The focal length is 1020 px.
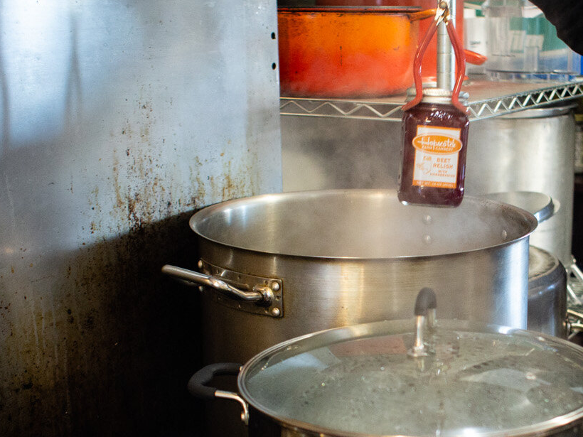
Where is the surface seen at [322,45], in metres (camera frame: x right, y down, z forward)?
(0.06, -0.33, 1.97)

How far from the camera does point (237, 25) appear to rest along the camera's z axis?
1.60m

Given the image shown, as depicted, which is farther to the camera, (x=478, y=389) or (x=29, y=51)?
(x=29, y=51)

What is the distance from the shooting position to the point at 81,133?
1377mm

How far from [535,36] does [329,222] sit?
1.24 metres

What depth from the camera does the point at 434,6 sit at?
6.74ft

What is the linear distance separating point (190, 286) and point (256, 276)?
29 cm

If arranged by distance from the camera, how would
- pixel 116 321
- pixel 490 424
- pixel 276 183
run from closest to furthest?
1. pixel 490 424
2. pixel 116 321
3. pixel 276 183

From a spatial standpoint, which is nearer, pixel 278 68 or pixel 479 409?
pixel 479 409

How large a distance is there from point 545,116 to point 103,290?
1.48m

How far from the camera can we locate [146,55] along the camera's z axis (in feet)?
4.77

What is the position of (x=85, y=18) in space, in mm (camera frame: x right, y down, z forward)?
(-254, -249, 1370)

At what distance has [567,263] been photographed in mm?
2792

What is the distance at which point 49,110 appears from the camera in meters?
1.33

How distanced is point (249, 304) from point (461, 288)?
264 millimetres

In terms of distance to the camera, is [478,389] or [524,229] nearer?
[478,389]

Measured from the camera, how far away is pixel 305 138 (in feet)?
7.14

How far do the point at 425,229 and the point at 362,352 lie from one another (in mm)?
594

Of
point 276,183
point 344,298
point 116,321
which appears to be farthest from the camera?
point 276,183

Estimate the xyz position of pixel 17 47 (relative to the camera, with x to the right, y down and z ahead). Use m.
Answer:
(-0.32, -0.20, 1.28)

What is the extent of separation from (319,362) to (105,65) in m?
0.57

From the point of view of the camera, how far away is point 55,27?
4.36 ft

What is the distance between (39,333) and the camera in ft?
4.36
